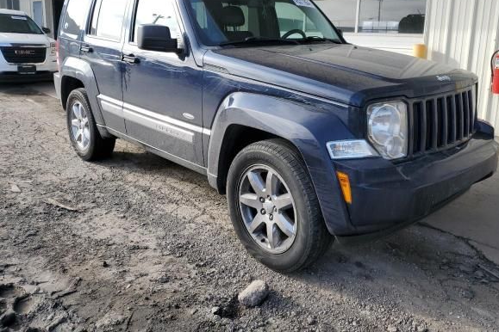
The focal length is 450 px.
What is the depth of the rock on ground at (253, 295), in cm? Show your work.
Endpoints: (241, 305), (266, 282)
Actual size ≈ 19.9 cm
Size in pixels = sqrt((266 - 241)^2 + (305 - 282)^2) = 34 px
Depth = focal length * actual size / size in pixels = 450 * 19.9 / 34 = 263.4 cm
